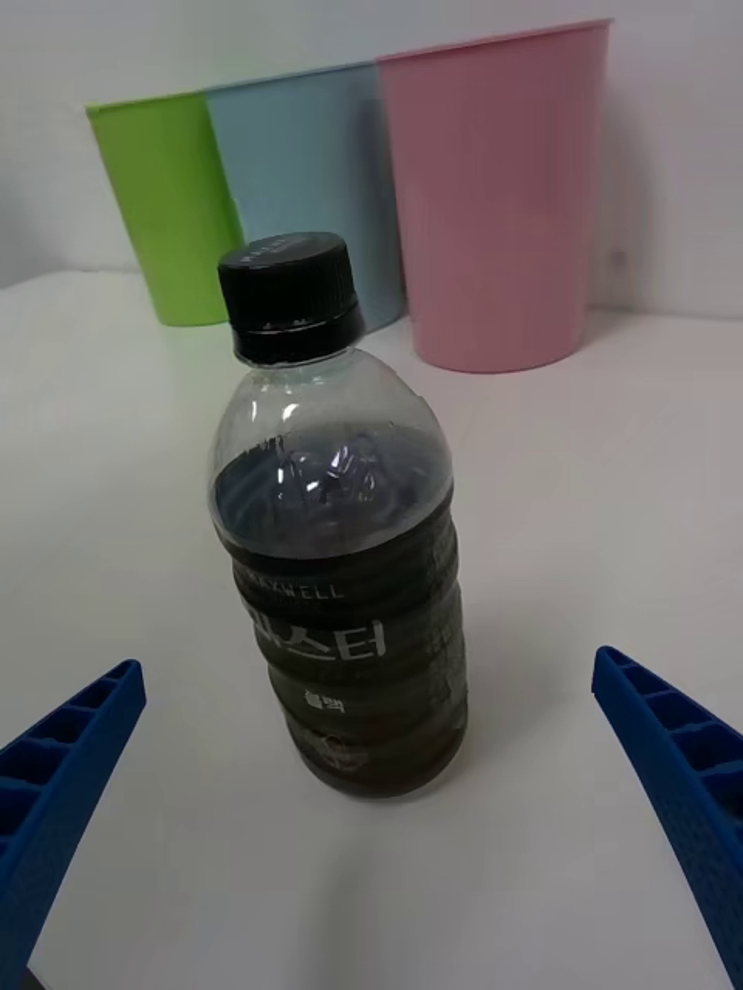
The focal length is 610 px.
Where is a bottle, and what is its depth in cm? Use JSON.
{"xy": [332, 503], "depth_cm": 14.6}
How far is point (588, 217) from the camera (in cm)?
45.6
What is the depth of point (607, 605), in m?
0.277
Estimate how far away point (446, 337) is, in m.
0.495
